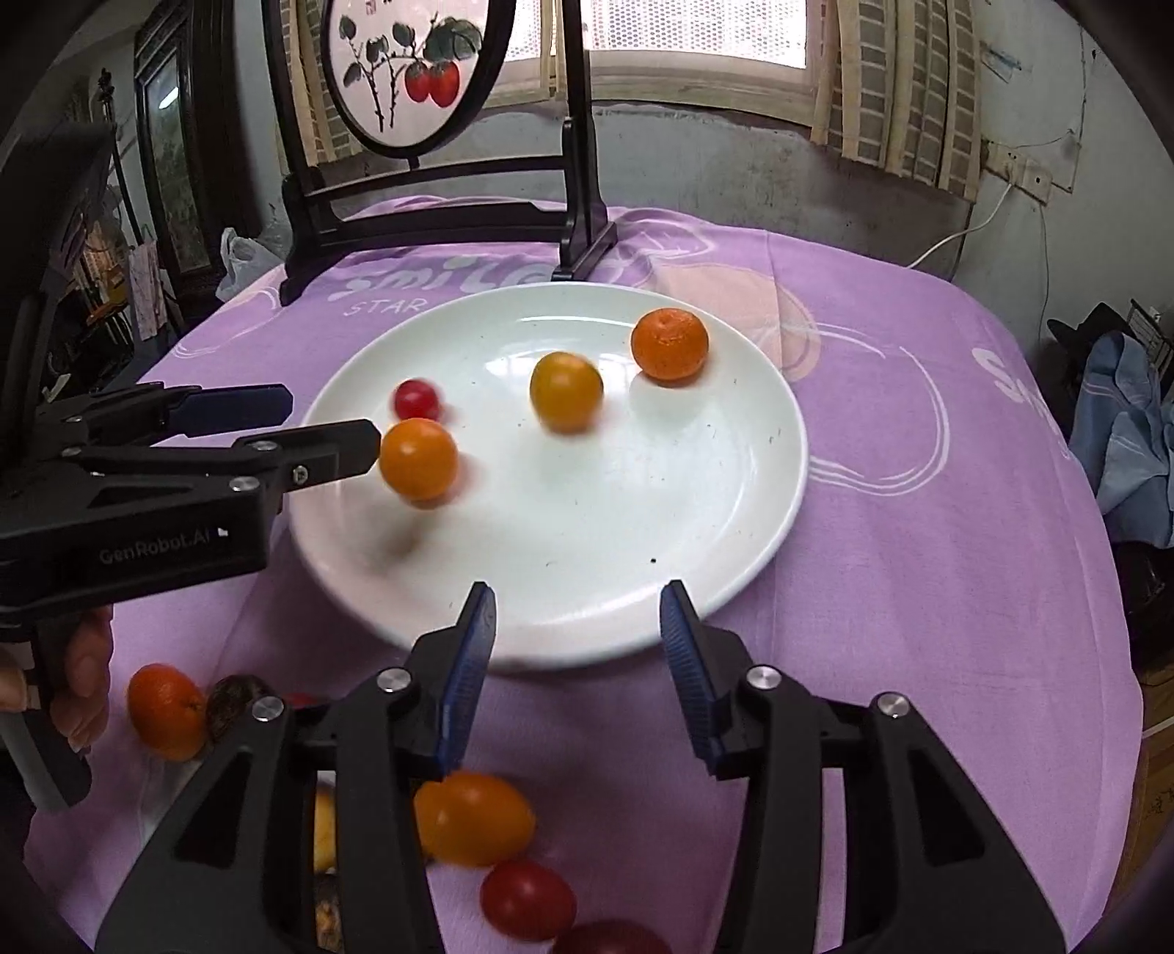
The purple tablecloth at <916, 587> appears at a camera distance of 0.157 m.
The direct distance between the mandarin at <670, 344> and the white plate at <742, 514> works out to 0.102 m.
The real width of the yellow-orange tomato at <565, 390> is roughly 0.038 m.
Of the two, the dark brown round fruit at <235, 704> and the oval orange tomato at <478, 817>, the farther is the dark brown round fruit.
The segment joining the small red tomato at <416, 400> and the yellow-orange tomato at <565, 390> has a length of 0.079 m.
Comparing the mandarin at <670, 344> and the white plate at <742, 514>, the smaller distance from the camera belongs to the white plate.
The 3D distance between the oval orange tomato at <478, 817> and the purple tablecloth at <916, 587> comes to 0.194 m.
